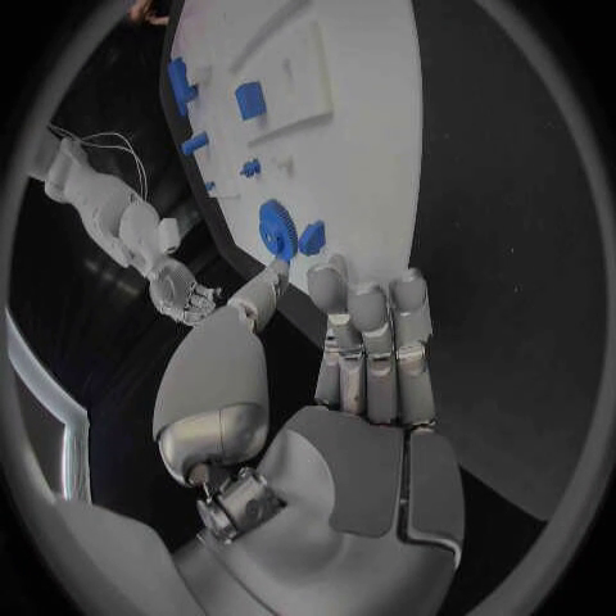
Where along the depth axis is the spot at (452, 320), counting from the camera (inches)?
Answer: Close to 4.1 inches.
If I'm looking through this camera, how far away is the spot at (467, 257) (inches)?
Answer: Estimated at 3.0 inches.
Using depth, how far is the spot at (203, 262) from the spot at (267, 180) (inches)?
Answer: I get 51.8 inches.
Depth estimate for the spot at (410, 185), please. [inches]
Answer: It's roughly 3.2 inches from the lens.
Let me know the depth of the spot at (452, 262). [inches]
Answer: Its depth is about 3.3 inches.
Find the distance between the spot at (267, 180) and the camera. [inches]
Answer: I'd estimate 6.5 inches.
